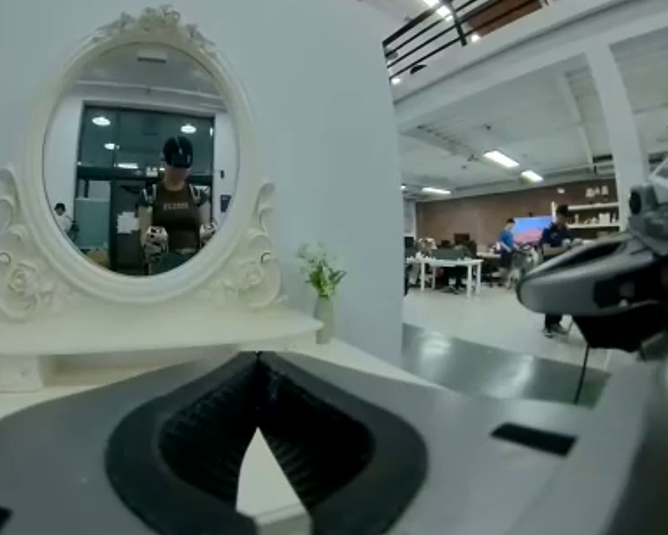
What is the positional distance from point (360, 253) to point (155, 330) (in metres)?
0.633

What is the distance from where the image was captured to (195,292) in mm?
527

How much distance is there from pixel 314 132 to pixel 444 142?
13.939 ft

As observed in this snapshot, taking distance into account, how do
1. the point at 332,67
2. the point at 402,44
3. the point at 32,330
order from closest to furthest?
the point at 32,330
the point at 332,67
the point at 402,44

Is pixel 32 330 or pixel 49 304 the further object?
pixel 49 304

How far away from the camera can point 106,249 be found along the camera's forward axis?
41.5 cm

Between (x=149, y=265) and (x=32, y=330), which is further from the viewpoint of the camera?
(x=149, y=265)

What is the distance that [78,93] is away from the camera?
309mm

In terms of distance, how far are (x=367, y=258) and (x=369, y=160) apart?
1.110 ft

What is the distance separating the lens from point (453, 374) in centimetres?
235.8

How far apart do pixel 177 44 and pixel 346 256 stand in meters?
0.754

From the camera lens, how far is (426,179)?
15.610ft

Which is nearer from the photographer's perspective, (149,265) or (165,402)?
(165,402)

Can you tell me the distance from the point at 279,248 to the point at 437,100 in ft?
10.041

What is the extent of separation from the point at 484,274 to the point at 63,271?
6.638 meters

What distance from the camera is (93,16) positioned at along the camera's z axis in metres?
0.262

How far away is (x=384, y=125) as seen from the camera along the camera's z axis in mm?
960

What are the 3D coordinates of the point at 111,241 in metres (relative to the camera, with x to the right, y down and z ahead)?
(-0.461, -0.039, 0.422)

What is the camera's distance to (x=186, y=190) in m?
0.514

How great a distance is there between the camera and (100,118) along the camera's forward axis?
361 mm

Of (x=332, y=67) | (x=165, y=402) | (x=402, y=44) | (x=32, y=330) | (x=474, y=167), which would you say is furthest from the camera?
(x=474, y=167)

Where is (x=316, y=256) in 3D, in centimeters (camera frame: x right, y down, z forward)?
(-4.0, -2.4, 61.9)

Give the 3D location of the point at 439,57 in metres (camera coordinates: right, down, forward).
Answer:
(1.438, -2.399, 2.611)
